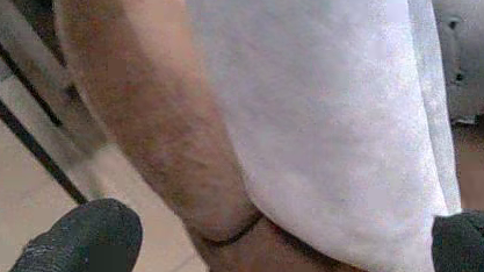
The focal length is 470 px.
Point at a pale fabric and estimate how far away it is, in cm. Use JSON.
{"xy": [309, 2], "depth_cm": 26.6}
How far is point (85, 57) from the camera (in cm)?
49.6
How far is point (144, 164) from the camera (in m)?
0.51
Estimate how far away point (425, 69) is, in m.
0.30
